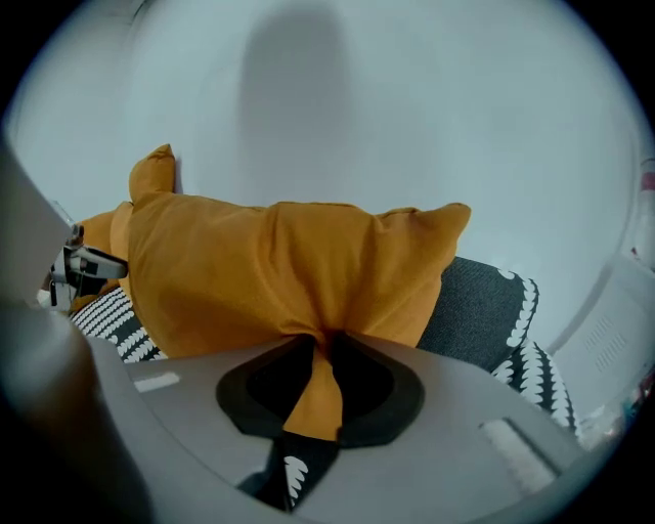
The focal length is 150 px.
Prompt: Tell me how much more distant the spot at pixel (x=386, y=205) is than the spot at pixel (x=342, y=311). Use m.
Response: 0.148m

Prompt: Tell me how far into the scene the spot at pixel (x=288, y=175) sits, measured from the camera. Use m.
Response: 0.281m

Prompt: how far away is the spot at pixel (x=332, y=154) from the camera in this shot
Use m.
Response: 0.243m

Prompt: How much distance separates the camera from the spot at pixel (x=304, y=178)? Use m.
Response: 0.275m

